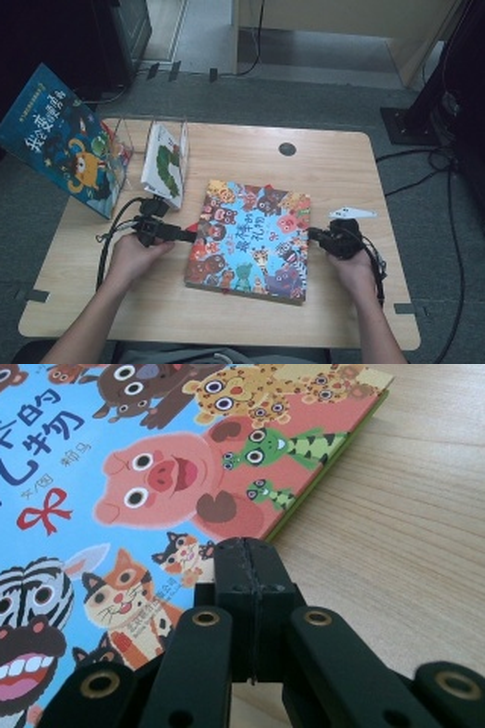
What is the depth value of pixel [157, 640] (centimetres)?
Approximately 11.4 centimeters.
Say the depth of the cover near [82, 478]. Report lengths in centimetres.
Approximately 17.6 centimeters.
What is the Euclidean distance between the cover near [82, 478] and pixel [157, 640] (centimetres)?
Approximately 11.1 centimeters.
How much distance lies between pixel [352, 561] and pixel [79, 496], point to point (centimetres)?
Approximately 14.2 centimeters.
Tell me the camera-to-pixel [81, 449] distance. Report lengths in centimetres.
Approximately 18.6 centimeters.
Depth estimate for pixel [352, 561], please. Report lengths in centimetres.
Approximately 15.3 centimeters.
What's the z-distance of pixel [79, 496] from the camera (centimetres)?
Approximately 17.1 centimeters.
